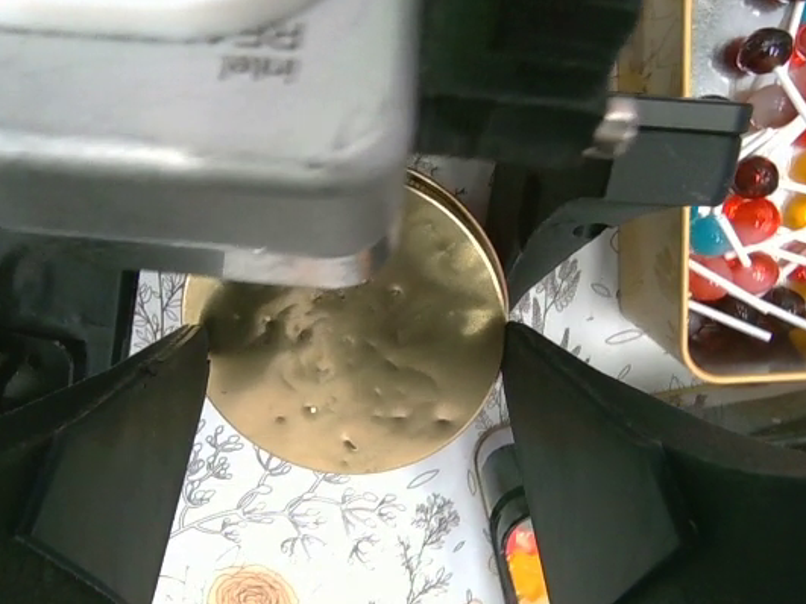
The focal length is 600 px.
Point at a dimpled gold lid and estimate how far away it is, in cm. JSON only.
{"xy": [352, 380], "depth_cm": 15.1}
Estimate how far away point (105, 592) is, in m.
0.090
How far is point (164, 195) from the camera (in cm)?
4.7
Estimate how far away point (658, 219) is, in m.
0.172
